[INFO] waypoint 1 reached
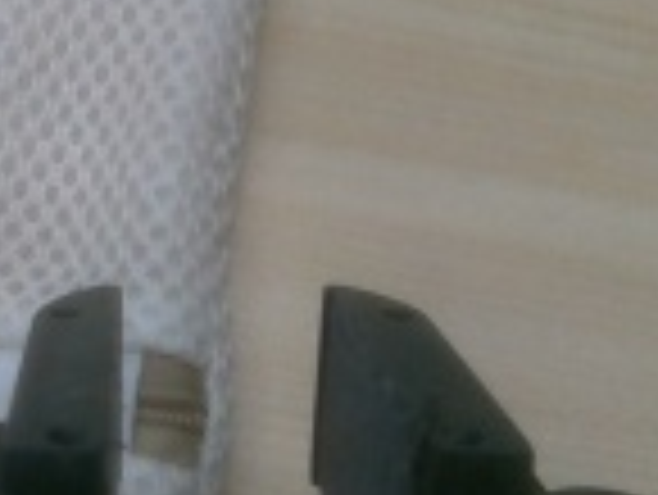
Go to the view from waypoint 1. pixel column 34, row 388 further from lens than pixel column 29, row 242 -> no
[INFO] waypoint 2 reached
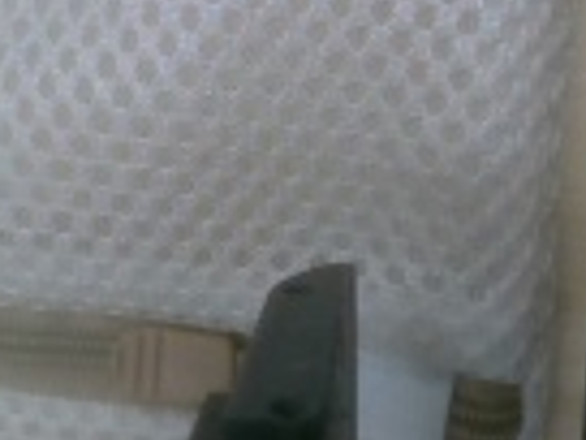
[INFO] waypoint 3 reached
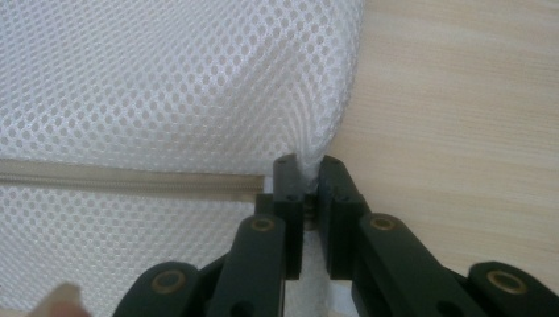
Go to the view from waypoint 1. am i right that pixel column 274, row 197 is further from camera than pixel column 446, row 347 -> yes
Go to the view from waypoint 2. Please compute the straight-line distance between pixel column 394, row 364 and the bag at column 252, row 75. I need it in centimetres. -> approx. 3.7 cm
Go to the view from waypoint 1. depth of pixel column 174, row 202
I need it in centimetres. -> approx. 13.9 cm
